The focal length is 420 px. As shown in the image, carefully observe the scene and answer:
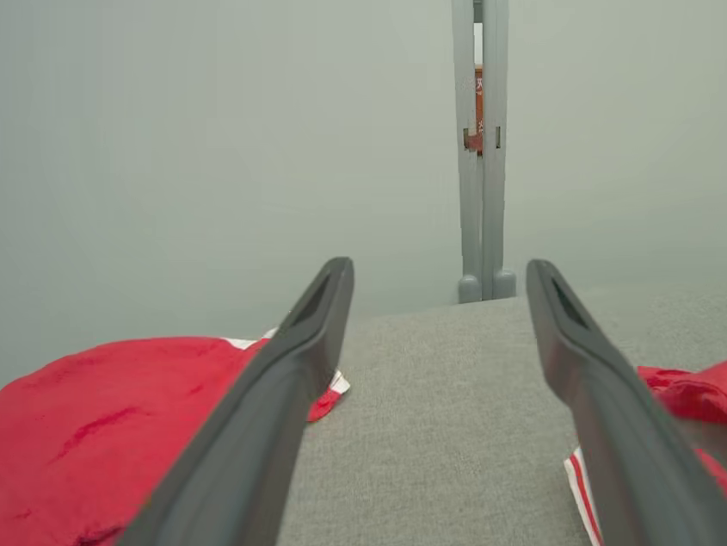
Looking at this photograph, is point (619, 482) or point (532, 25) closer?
point (619, 482)

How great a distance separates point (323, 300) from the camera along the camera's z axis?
0.300 ft

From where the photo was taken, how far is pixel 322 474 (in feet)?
0.90

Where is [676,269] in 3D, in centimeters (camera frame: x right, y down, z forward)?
(60.3, -0.5, 72.9)

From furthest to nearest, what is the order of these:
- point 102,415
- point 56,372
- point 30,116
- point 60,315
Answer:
1. point 60,315
2. point 30,116
3. point 56,372
4. point 102,415

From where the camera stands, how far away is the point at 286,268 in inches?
28.24

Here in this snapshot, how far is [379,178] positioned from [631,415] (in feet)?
2.02

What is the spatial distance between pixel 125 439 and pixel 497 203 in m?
0.58

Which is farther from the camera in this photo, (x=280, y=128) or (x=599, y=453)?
(x=280, y=128)

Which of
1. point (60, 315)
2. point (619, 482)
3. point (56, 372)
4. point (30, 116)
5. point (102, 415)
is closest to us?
point (619, 482)

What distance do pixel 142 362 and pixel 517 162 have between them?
0.56 metres

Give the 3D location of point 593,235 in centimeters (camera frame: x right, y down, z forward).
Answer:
(41.1, -6.6, 70.1)

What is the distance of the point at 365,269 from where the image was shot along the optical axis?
71.8 cm

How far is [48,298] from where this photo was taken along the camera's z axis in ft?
2.39

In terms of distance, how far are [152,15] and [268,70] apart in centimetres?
15.3

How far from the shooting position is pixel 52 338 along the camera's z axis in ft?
2.50

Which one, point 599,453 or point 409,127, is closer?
point 599,453

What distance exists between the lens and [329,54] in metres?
0.58

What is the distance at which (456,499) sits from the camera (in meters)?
0.24

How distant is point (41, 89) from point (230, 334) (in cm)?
43.9

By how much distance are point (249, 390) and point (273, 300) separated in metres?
0.68

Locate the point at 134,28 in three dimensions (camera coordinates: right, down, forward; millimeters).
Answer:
(-295, -316, 561)

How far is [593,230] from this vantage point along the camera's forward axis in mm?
696
